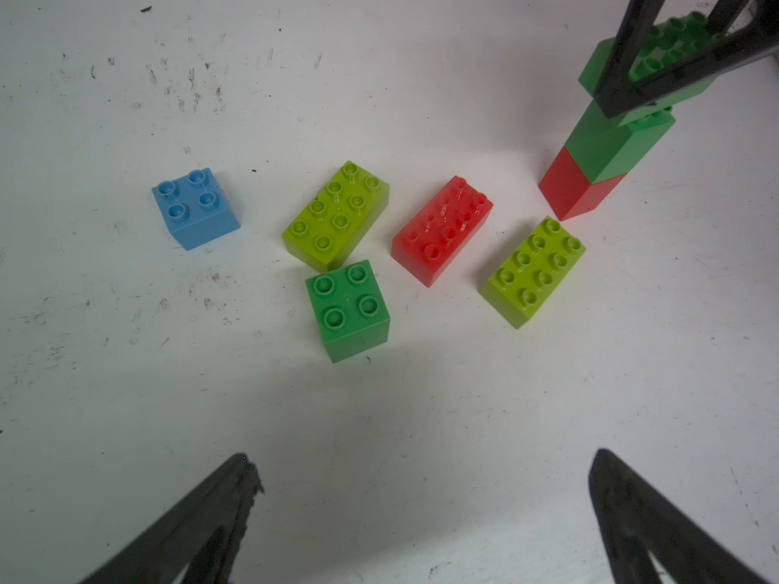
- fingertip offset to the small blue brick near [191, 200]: 12.9 centimeters to the left, 3.8 centimeters up, 12.4 centimeters forward.
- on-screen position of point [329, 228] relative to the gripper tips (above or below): Above.
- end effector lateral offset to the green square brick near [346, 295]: 3.6 centimeters to the left.
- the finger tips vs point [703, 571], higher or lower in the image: Higher.
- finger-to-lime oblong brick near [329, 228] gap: 13.7 centimeters.
